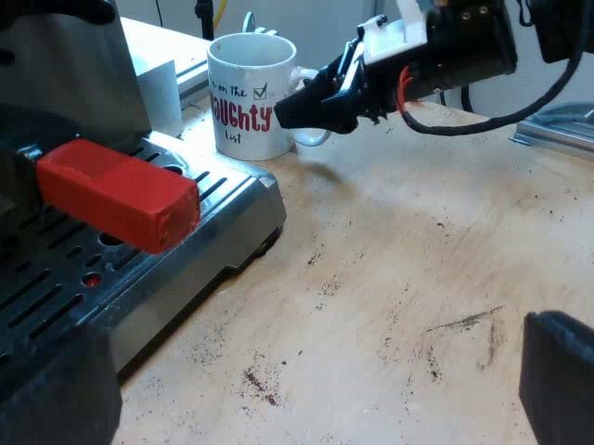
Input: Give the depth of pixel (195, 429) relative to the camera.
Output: From the lens, pixel (195, 429) is about 31 centimeters away.
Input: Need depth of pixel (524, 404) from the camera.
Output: The estimated depth of pixel (524, 404) from the camera is 12 centimeters.
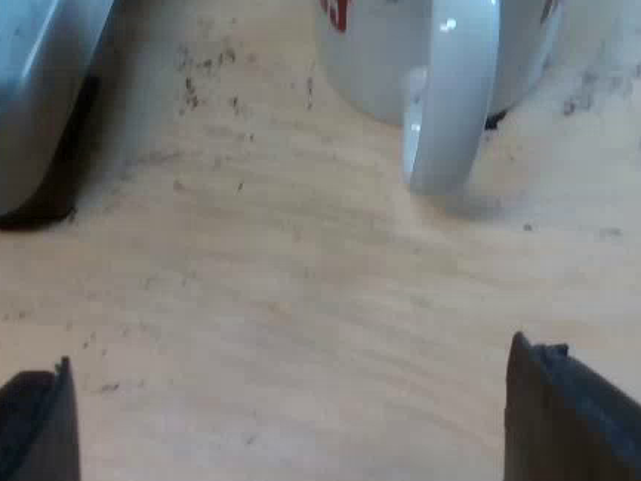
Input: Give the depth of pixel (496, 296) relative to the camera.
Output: From the lens, pixel (496, 296) is about 27 centimeters away.
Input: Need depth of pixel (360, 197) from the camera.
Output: The estimated depth of pixel (360, 197) from the camera is 29 centimeters.
